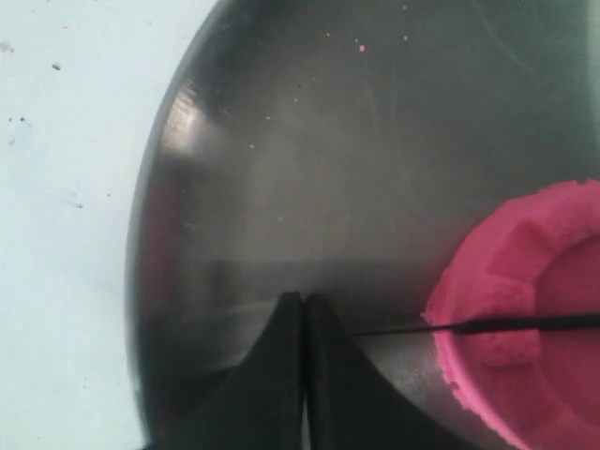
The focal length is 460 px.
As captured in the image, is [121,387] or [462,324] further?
[121,387]

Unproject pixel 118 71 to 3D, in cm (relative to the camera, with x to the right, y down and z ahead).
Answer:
(-5.8, -4.3, 15.1)

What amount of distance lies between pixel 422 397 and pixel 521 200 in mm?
59

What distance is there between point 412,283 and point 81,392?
0.327 ft

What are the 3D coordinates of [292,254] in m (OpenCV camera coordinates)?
(-0.002, 0.014, 0.131)

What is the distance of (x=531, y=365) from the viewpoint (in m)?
0.097

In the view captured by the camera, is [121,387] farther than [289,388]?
Yes

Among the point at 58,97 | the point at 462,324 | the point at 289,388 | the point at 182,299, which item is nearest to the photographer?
the point at 289,388

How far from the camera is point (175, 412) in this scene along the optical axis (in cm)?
12.5

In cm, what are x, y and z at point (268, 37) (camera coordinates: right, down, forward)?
(-0.9, -5.1, 14.1)

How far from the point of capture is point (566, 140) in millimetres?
134

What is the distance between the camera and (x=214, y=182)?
0.443 ft

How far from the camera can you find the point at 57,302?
0.455 ft

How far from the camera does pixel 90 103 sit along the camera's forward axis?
0.490 ft

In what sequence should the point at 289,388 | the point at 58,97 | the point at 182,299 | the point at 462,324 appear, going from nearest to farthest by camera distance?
the point at 289,388, the point at 462,324, the point at 182,299, the point at 58,97

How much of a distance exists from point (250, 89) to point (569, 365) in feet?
0.351

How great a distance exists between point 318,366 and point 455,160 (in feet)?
0.257

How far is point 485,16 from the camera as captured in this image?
0.459 feet

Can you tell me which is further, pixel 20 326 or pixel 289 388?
pixel 20 326

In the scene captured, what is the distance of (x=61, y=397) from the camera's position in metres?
0.134

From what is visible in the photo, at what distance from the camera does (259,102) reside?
0.455ft

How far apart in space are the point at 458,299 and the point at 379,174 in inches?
1.73

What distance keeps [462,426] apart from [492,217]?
0.055 metres
